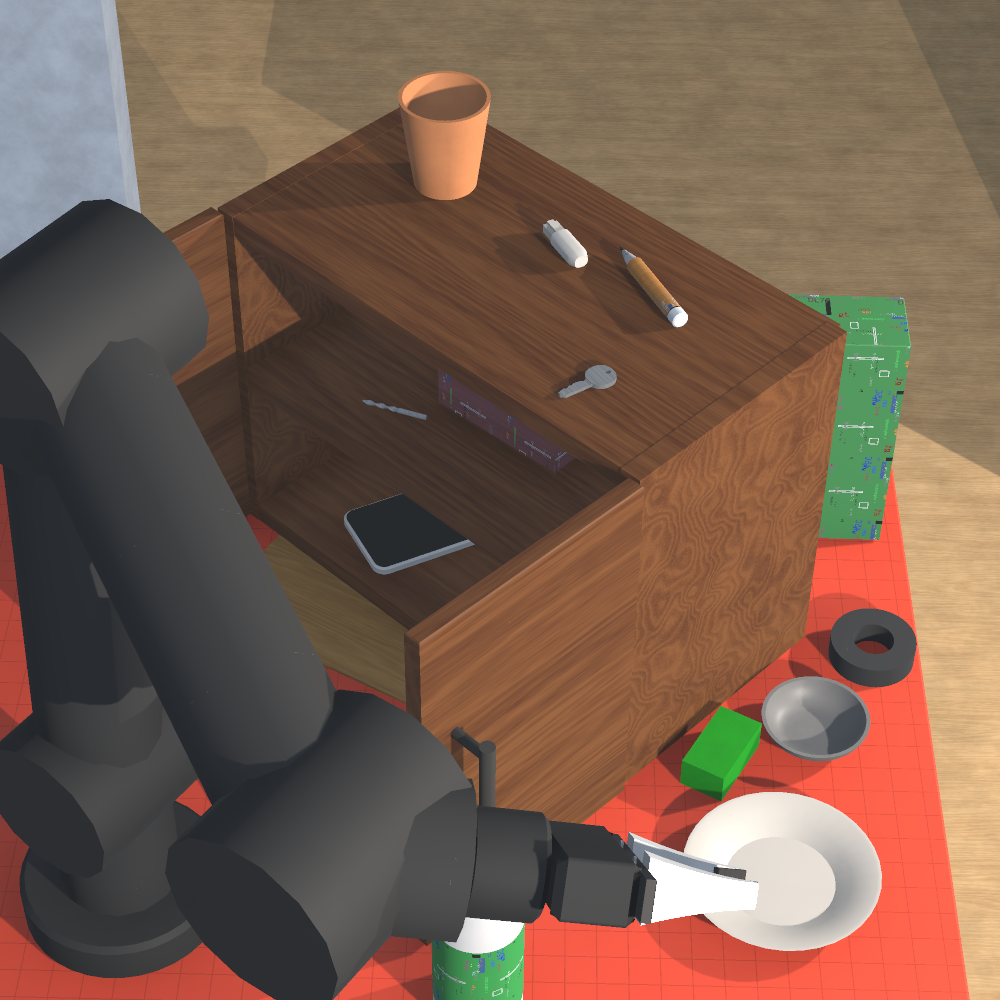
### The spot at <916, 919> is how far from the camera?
Approximately 166 cm

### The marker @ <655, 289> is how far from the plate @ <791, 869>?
Approximately 43 cm

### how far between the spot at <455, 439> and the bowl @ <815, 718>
Approximately 35 cm

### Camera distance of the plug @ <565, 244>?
Approximately 170 cm

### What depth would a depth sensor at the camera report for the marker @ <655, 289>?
Approximately 166 cm

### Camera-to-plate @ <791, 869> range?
Approximately 169 cm

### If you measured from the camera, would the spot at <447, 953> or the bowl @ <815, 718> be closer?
The spot at <447, 953>

